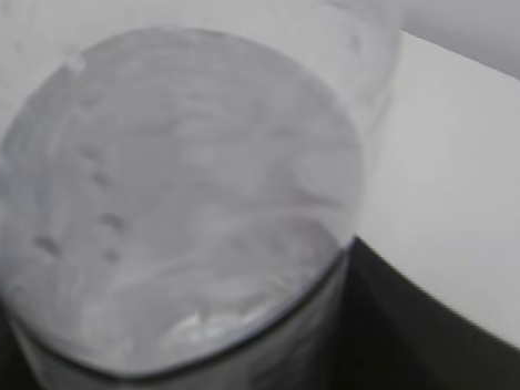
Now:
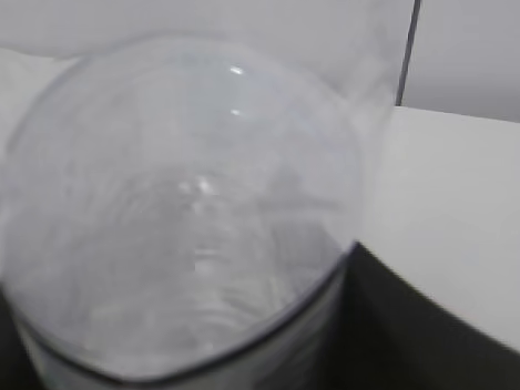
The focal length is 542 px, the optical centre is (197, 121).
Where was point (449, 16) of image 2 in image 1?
out of view
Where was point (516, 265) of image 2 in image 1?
out of view
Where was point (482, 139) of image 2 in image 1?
out of view
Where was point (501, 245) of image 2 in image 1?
out of view
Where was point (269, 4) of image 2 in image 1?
out of view
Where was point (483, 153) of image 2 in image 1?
out of view
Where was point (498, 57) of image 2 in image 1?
out of view
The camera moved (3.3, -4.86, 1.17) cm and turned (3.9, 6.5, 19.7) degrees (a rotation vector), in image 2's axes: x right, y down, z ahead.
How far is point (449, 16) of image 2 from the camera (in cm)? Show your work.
Match in image 1: out of view, so can't triangulate
Depth by eye ≈ 33.8 cm
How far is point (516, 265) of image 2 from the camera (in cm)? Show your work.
Match in image 1: out of view, so can't triangulate
Depth by eye ≈ 25.9 cm
